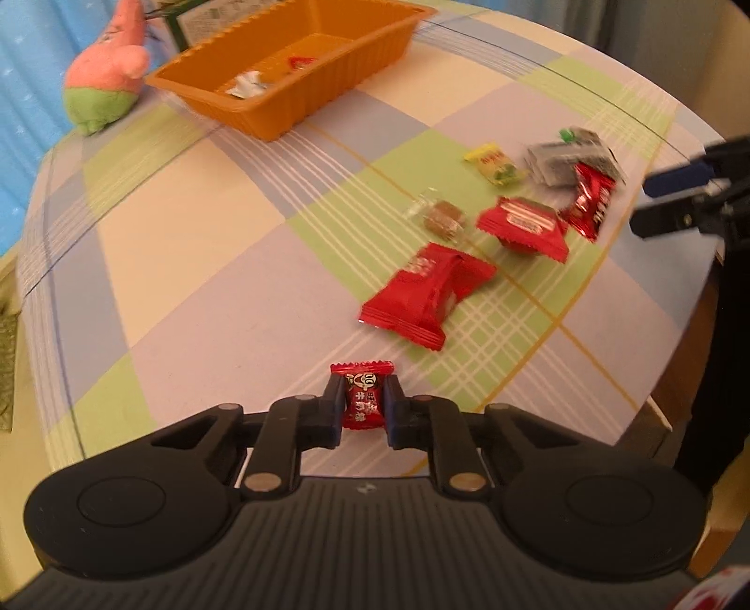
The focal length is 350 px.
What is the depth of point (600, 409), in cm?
15.2
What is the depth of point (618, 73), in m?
0.315
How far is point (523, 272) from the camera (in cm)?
19.8
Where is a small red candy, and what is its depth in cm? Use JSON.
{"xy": [363, 414], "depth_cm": 13.9}
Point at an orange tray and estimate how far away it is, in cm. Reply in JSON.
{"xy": [235, 51], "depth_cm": 33.4}
